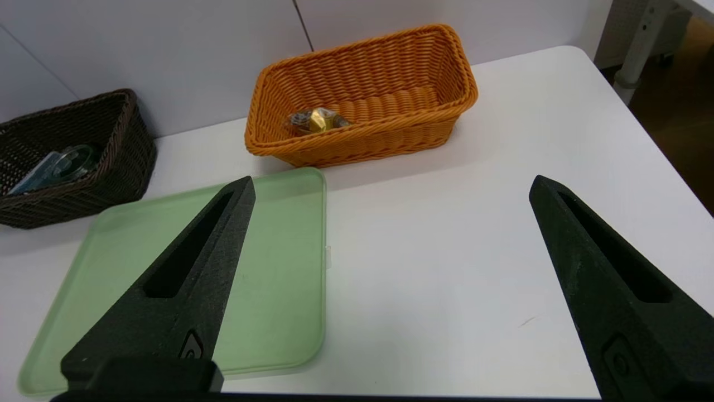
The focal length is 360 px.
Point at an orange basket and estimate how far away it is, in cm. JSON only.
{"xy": [392, 80], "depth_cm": 55.8}
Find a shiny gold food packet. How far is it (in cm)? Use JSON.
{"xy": [313, 120], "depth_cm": 52.0}
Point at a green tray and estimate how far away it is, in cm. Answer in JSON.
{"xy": [274, 319], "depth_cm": 40.1}
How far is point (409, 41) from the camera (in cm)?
52.2
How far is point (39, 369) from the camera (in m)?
0.435
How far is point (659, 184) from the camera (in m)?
0.388
